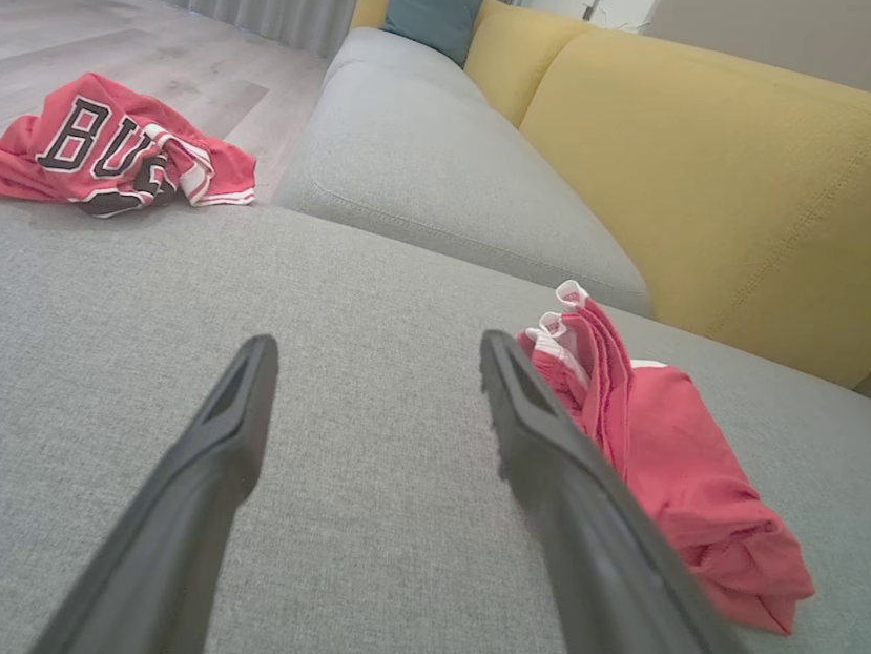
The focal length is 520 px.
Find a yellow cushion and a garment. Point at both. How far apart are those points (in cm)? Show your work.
Yellow cushion: at (794, 201), depth ≈ 62.4 cm
Garment: at (743, 532), depth ≈ 22.5 cm
Offset across the image ≈ 42.4 cm
Depth offset = 62.4 − 22.5 = 39.9 cm
Straight-line distance = √(offset across the image² + depth offset²) = √(42.4² + 39.9²) = 58.2 cm
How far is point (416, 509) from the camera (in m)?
0.239
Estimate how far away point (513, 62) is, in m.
1.847
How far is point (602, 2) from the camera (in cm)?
203.1
